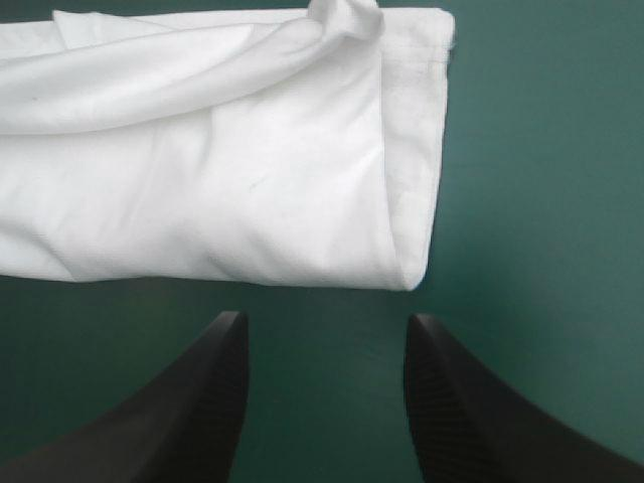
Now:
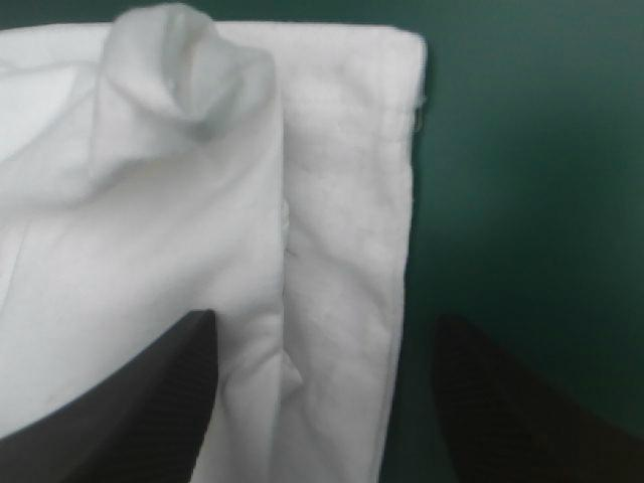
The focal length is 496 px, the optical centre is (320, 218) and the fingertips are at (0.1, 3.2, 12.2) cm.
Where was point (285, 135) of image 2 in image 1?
[382, 60]
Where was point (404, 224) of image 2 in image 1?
[442, 110]
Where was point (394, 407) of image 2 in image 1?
[435, 215]
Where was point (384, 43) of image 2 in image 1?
[436, 15]
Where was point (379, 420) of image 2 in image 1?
[428, 219]
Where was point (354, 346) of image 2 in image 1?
[411, 185]
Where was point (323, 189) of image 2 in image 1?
[395, 96]
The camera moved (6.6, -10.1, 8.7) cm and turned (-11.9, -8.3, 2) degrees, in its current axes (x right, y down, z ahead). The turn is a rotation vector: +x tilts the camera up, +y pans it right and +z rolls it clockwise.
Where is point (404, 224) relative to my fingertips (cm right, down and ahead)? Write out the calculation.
Match in image 1: (442, 110)
Lens distortion: small
With the camera's turn undone = (442, 110) rotated by (11.9, 8.3, -2) degrees = (528, -20)
Parallax in y = -20 - 224 = -244 px
Pixels from centre = -20 - 218 = -238 px
Depth = (focal length · move down - pixels from centre · move ahead) / parallax = (496 · (-10.1) - (-238) · 8.7) / (-244) = (-5009.6 - (-2070.6)) / (-244) = -2939 / (-244) = 12.0 cm
Right of the camera = (x - centre x) · depth / focal length = (404 - 320) · 12.0 / 496 = 2.0 cm
Down from the camera = (y - centre y) · depth / focal length = (224 - 218) · 12.0 / 496 = 0.1 cm
From the fingertips = (right, down, depth) - fingertips = (2.0, 0.1, 12.0) - (0.1, 3.2, 12.2) = (1.9, -3.1, -0.2) cm
Between the fingers? no
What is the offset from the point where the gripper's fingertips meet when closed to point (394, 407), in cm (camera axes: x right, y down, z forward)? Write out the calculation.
Match in image 1: (435, 215)
Lens distortion: small
With the camera's turn undone = (435, 215) rotated by (11.9, 8.3, -2) degrees = (516, 102)
Parallax in y = 102 - 407 = -305 px
Pixels from centre = 102 - 218 = -116 px
Depth = (focal length · move down - pixels from centre · move ahead) / parallax = (496 · (-10.1) - (-116) · 8.7) / (-305) = (-5009.6 - (-1009.2)) / (-305) = -4000.4 / (-305) = 13.1 cm
Right of the camera = (x - centre x) · depth / focal length = (394 - 320) · 13.1 / 496 = 2.0 cm
Down from the camera = (y - centre y) · depth / focal length = (407 - 218) · 13.1 / 496 = 5.0 cm
From the fingertips = (right, down, depth) - fingertips = (2.0, 5.0, 13.1) - (0.1, 3.2, 12.2) = (1.9, 1.8, 0.9) cm
Between the fingers? no
